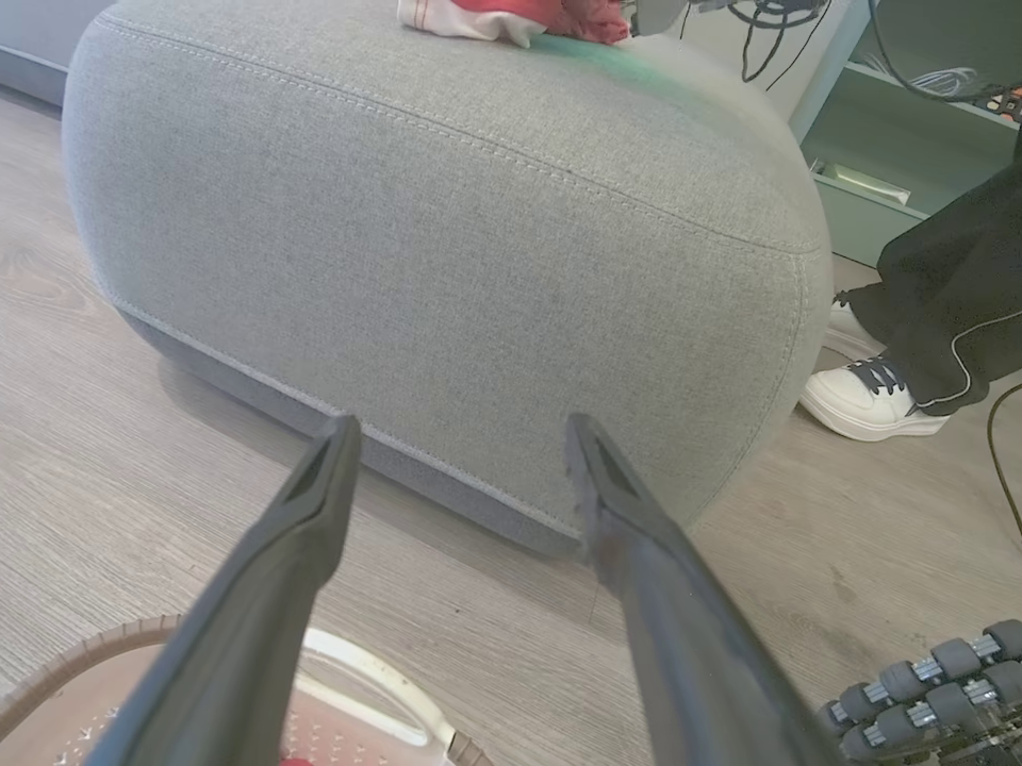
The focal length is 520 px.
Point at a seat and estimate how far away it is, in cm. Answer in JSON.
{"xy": [439, 244], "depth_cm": 29.3}
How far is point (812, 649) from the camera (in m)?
0.471
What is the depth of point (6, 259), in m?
0.639
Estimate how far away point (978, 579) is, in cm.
59.0
